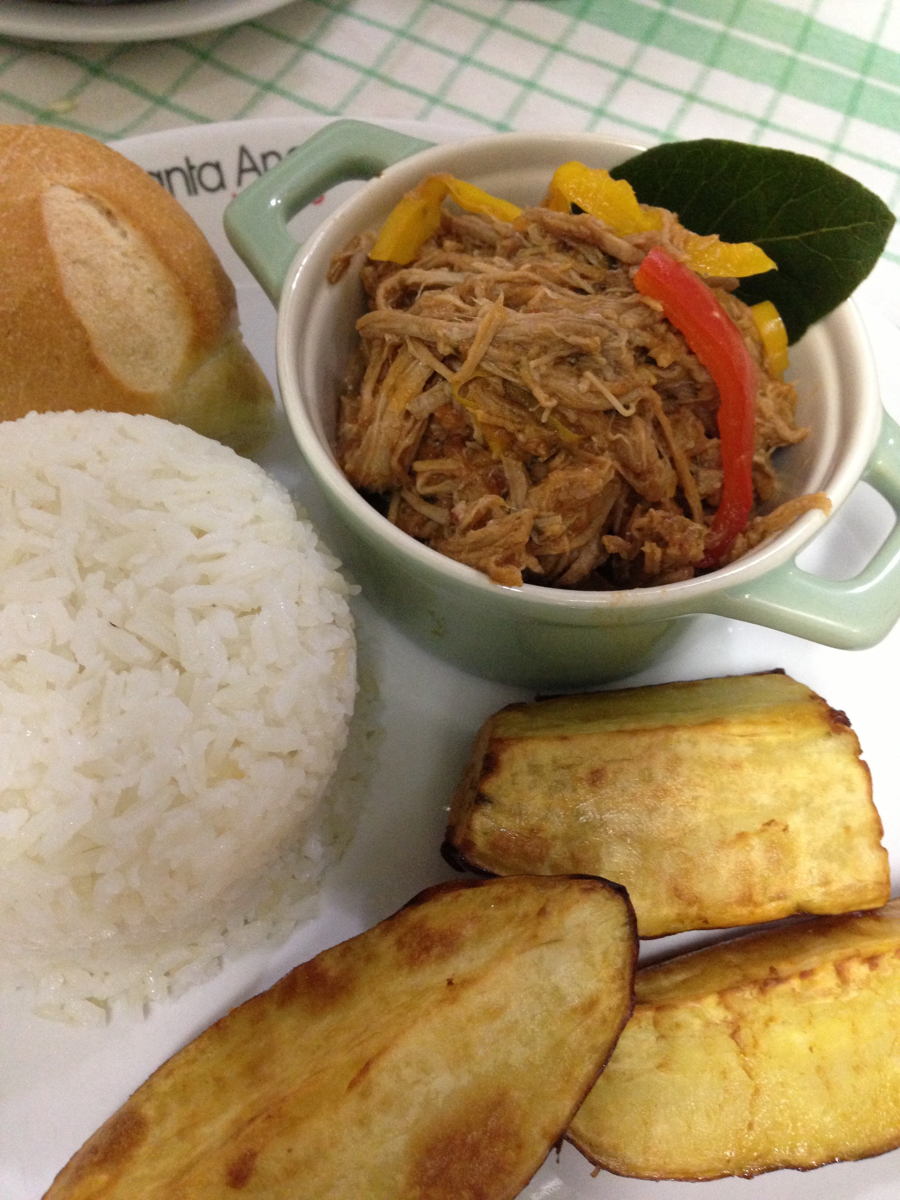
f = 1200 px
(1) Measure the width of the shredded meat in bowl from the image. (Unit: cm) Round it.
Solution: Around 9 cm across.
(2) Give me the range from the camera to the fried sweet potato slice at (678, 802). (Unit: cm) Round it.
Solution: Looks like 19 cm.
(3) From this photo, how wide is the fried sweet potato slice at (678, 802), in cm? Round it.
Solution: Maybe 4 cm.
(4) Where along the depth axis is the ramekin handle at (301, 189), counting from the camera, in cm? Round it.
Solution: Depth: 22 cm.
